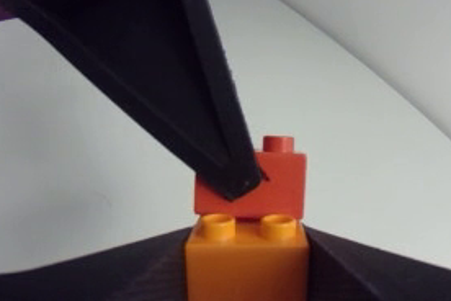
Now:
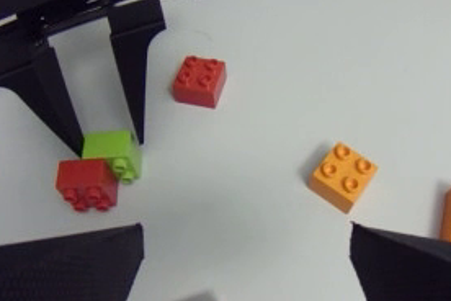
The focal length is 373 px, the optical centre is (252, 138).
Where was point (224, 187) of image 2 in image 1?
out of view
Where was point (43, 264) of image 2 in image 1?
on the gripper
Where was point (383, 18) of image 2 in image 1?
hidden
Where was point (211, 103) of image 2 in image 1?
hidden
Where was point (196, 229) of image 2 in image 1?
out of view
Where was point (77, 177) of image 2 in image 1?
out of view
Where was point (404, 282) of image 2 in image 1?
on the gripper
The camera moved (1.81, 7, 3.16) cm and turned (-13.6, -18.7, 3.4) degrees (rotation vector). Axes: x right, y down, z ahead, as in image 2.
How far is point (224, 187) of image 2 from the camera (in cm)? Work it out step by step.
In image 1: out of view, so can't triangulate
Depth by eye: about 23.8 cm
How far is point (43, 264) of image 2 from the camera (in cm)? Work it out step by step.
In image 1: it moves with the camera, so can't triangulate
Depth by eye: about 6.1 cm
